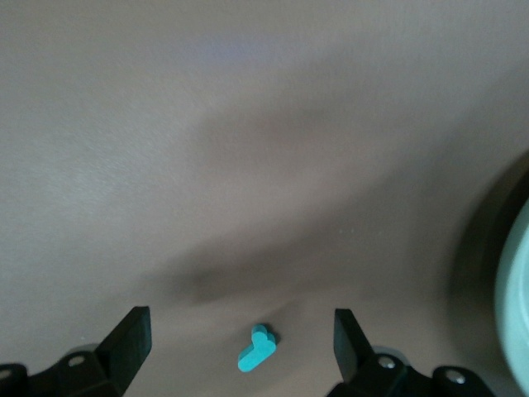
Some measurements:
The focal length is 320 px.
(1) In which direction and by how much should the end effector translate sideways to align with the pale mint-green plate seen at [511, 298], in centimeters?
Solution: right 13.1 cm
